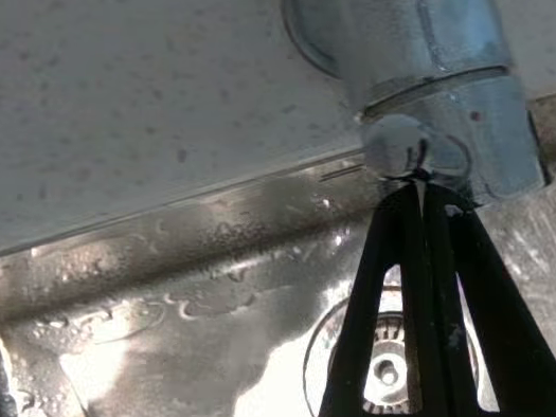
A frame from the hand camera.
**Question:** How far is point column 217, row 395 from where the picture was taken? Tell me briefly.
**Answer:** Measured from the camera, point column 217, row 395 is 445 mm away.

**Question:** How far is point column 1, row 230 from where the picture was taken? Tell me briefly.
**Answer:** Measured from the camera, point column 1, row 230 is 240 mm away.

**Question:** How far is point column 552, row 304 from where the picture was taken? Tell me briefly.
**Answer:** Measured from the camera, point column 552, row 304 is 443 mm away.

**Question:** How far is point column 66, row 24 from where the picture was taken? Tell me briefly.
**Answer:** Measured from the camera, point column 66, row 24 is 248 mm away.

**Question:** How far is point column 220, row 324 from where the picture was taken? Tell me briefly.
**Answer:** Measured from the camera, point column 220, row 324 is 448 mm away.

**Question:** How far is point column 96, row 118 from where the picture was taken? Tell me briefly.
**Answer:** Measured from the camera, point column 96, row 118 is 244 mm away.

